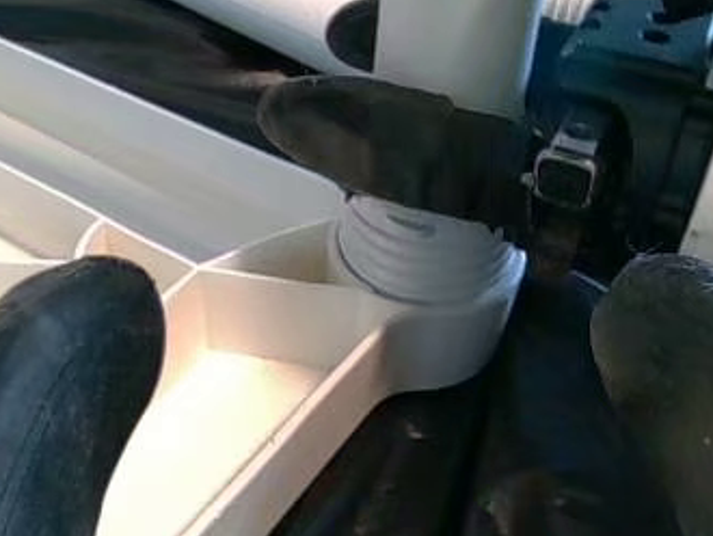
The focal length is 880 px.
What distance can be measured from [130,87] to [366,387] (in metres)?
0.17

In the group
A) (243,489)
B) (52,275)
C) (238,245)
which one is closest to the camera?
(52,275)

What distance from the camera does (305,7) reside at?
334 millimetres

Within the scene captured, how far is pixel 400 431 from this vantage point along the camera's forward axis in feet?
0.68

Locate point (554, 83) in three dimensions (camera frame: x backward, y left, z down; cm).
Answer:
(-18.6, -4.1, -3.9)

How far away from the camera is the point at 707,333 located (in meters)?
0.08

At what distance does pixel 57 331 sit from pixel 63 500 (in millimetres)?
15

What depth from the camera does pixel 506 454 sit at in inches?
7.93

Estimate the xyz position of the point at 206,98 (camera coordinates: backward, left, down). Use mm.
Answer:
(-317, 55, -62)

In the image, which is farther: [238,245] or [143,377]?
[238,245]

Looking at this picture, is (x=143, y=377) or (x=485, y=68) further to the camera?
(x=485, y=68)

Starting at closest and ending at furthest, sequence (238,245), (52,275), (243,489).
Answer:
(52,275)
(243,489)
(238,245)

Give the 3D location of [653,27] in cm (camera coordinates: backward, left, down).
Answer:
(-18.1, -6.1, -4.9)

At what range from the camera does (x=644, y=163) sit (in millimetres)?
176

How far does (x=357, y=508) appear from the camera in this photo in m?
0.19

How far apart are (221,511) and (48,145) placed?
166 mm

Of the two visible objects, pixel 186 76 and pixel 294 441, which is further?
pixel 186 76

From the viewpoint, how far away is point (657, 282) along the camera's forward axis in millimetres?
93

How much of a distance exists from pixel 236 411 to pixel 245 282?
1.22 inches

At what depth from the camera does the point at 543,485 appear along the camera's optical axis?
19.5 centimetres

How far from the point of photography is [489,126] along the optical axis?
0.575ft

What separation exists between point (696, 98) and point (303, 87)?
7.8 centimetres
